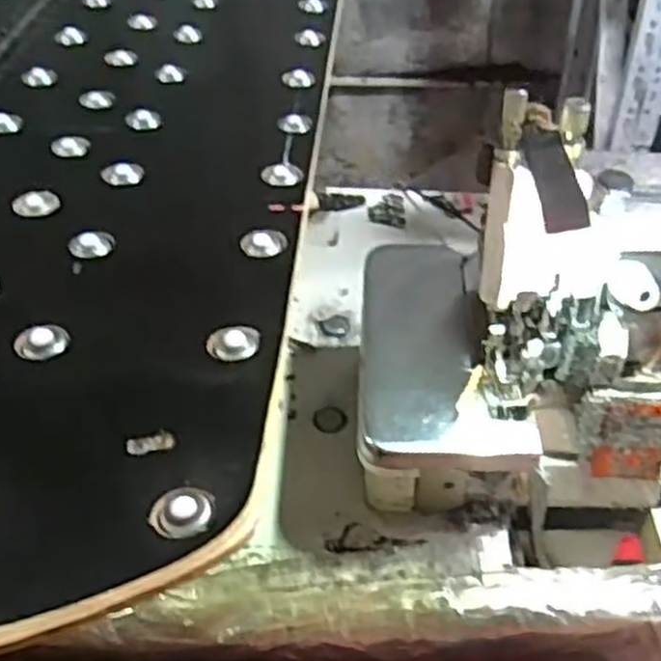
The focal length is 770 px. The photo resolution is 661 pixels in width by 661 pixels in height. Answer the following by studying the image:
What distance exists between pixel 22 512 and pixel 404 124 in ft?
5.496

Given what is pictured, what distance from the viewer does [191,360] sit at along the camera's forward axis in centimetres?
51.9

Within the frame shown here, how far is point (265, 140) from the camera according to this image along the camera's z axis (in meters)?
0.721

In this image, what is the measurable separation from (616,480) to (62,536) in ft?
1.188

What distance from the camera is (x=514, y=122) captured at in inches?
18.34

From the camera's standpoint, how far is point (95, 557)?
15.94 inches

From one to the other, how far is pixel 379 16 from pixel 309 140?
1.201 meters

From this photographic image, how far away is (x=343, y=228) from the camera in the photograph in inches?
32.55

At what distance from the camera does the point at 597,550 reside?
604 mm

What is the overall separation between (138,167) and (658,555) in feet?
1.703

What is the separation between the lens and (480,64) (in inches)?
73.62

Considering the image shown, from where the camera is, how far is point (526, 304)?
480 mm

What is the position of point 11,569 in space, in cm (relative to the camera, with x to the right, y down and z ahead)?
(-16.1, 12.5, 40.4)

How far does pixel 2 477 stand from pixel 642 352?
1.292ft

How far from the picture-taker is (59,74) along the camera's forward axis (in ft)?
2.738

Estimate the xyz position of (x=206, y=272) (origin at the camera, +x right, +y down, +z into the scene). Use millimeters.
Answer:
(-86, -38, 580)

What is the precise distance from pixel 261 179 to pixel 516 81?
1.365 meters

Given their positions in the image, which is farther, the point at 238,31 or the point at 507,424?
the point at 238,31

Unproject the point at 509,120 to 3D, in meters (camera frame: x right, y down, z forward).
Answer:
(0.110, -0.123, 0.467)
